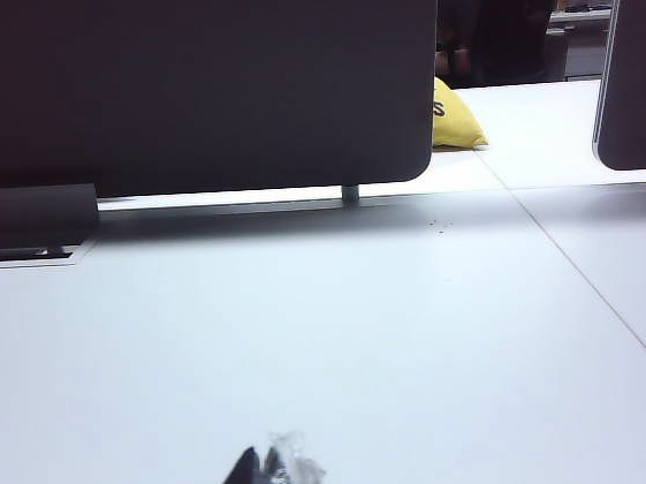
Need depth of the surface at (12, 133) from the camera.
629 mm
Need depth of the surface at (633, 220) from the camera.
581 mm
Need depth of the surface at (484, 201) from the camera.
658 mm
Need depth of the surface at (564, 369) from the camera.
368 mm
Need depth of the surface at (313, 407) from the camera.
346 mm
